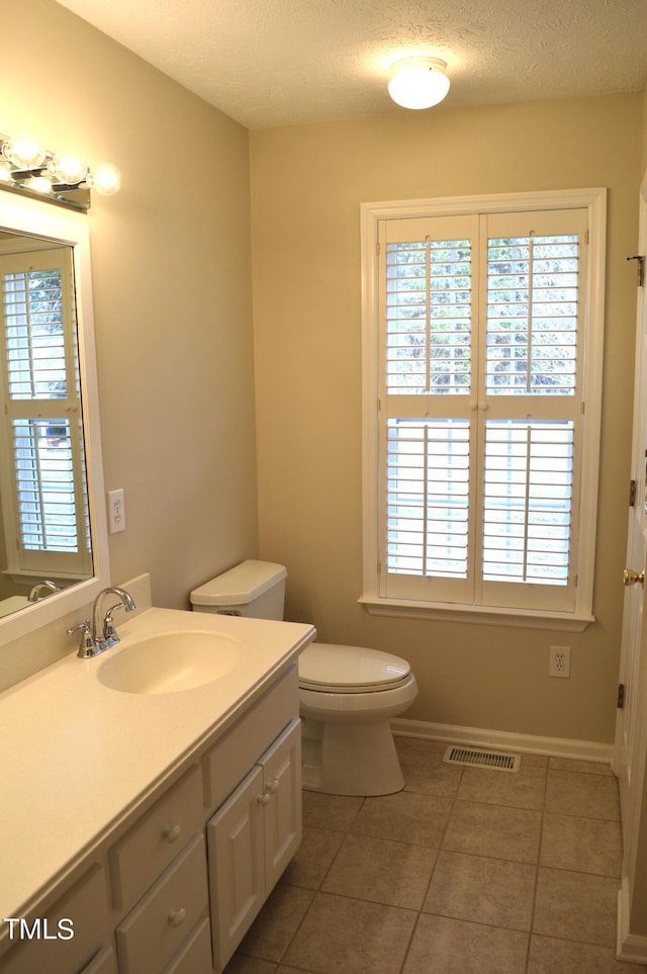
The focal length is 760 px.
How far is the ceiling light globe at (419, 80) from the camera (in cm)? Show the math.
Edge pixels: (387, 85), (450, 85)
True size ≈ 19.2 cm
Apparent size = 450 − 387 = 63 px
Depth = focal length × true size / apparent size = 760 × 19.2 / 63 = 231.6 cm
